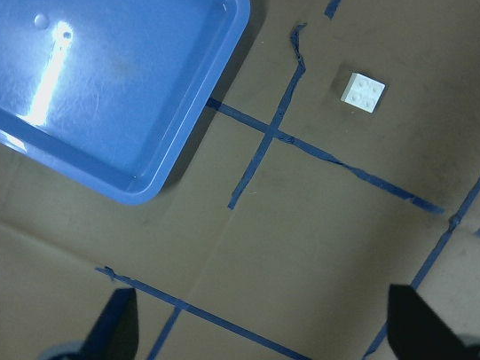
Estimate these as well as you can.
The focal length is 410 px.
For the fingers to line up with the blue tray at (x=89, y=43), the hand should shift 0.16 m left.
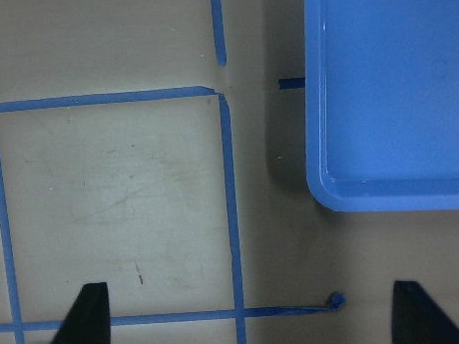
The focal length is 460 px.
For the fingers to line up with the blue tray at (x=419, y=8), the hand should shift 0.18 m right.
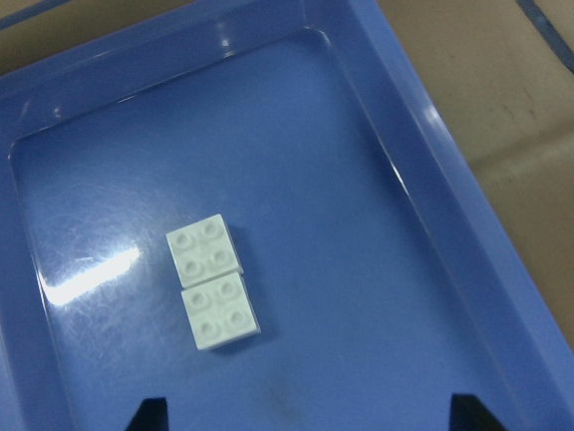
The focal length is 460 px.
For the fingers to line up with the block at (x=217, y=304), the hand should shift 0.04 m left.
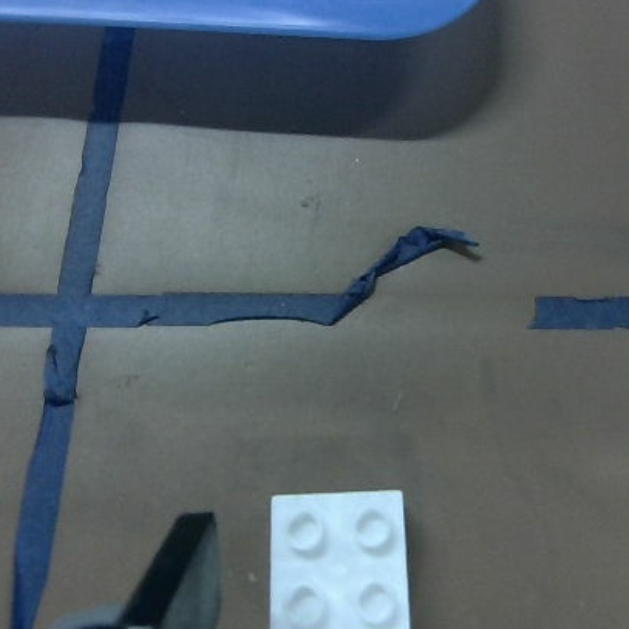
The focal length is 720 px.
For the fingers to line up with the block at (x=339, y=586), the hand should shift 0.02 m left.
